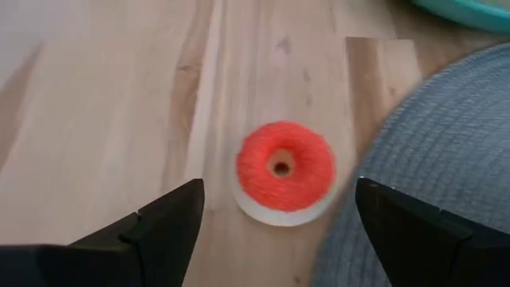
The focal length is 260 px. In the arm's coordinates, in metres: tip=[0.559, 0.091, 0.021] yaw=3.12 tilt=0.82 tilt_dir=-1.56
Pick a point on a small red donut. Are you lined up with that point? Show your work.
Small red donut: at (284, 172)
Going straight down, the gripper lands at: (282, 188)
Gap right in the picture ≈ 0.002 m
Gap up in the picture ≈ 0.009 m
Picture right, in the arm's axes = (cos(yaw), sin(yaw)) = (cos(3.12), sin(3.12)) = (-1.000, 0.022)
Picture up, in the arm's axes = (-sin(yaw), cos(yaw)) = (-0.022, -1.000)
Move = gap right × picture right + gap up × picture up = 0.002 × (-1.000, 0.022) + 0.009 × (-0.022, -1.000) = (-0.002, -0.009) m
Goal = tip + move = (0.559, 0.091) + (-0.002, -0.009) = (0.557, 0.082) m
Length of the move = √((-0.002)² + (-0.009)²) = 0.009 m
Lined up (within 0.02 m)? 0.009 < 0.02, so yes
